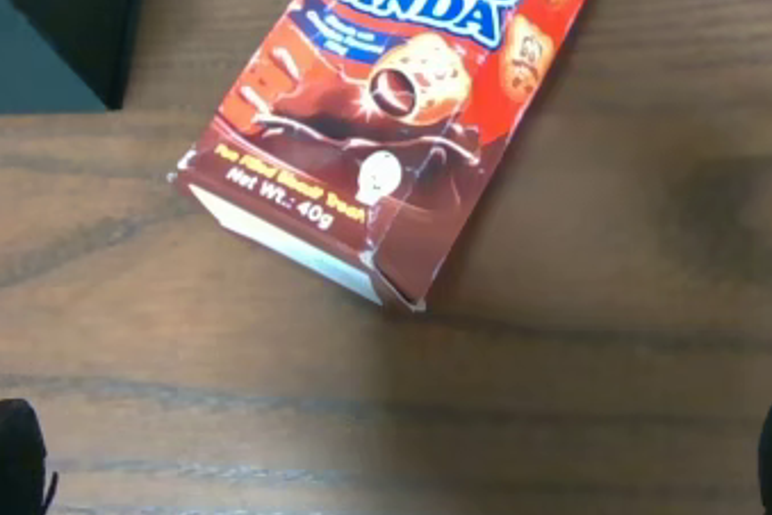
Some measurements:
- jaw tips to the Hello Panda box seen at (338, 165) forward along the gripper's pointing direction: 91 mm.
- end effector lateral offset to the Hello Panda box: Left by 13 mm.
